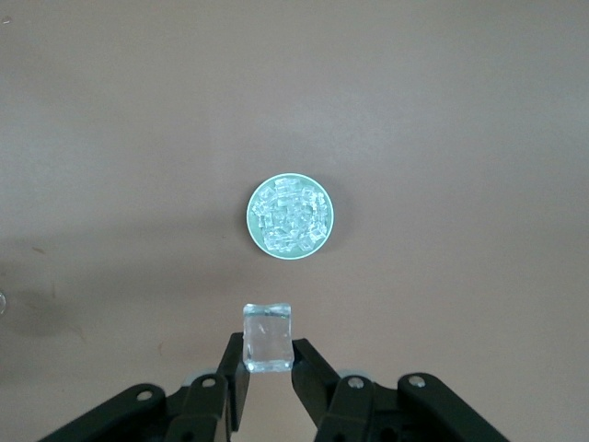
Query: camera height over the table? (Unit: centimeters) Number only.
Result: 59.9
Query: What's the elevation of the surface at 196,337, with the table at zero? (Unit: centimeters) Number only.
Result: 0.0
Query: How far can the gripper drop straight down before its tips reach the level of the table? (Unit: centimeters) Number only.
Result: 44.6
